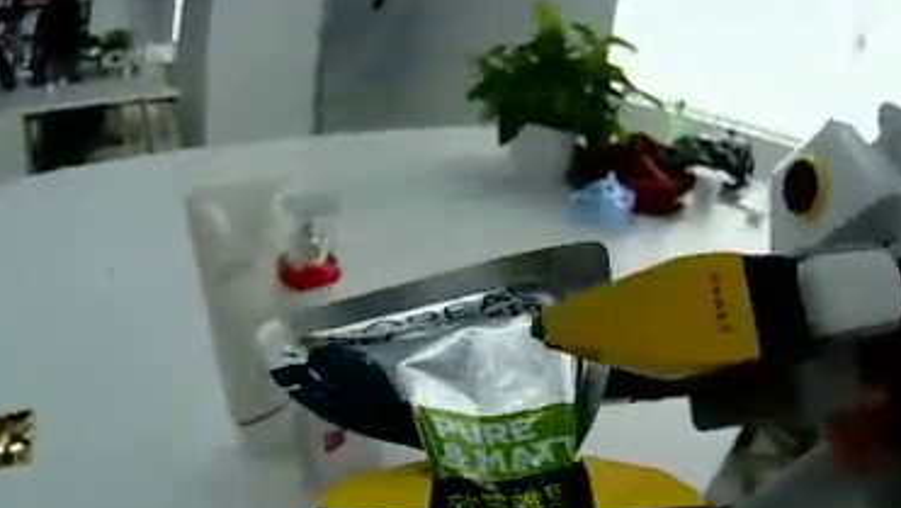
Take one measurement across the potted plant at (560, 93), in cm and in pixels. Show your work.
Actual size ≈ 28.2 cm
Edge pixels: (515, 44), (605, 142)
Size in the image = √((605 − 515)² + (142 − 44)²) = 133 px
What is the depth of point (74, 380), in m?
0.313
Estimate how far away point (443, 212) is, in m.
0.833
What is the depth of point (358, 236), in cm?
69.0
